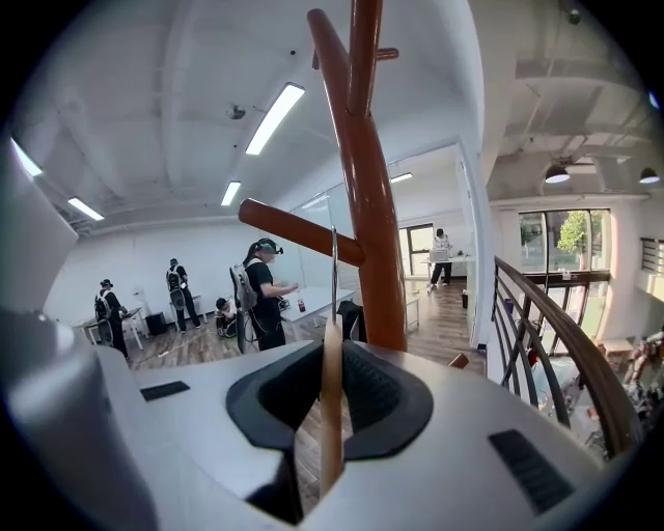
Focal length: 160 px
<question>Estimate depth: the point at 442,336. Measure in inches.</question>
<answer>Maybe 73.4 in.</answer>
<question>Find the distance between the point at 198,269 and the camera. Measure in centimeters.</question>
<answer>I'd estimate 367.5 cm.</answer>
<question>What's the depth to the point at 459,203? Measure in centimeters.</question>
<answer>It's 349.5 cm away.</answer>
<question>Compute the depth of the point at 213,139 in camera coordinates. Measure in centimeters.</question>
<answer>The depth is 196.6 cm.</answer>
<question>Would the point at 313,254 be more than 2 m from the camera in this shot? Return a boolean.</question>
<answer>true</answer>
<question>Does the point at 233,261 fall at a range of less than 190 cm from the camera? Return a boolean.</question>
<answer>false</answer>
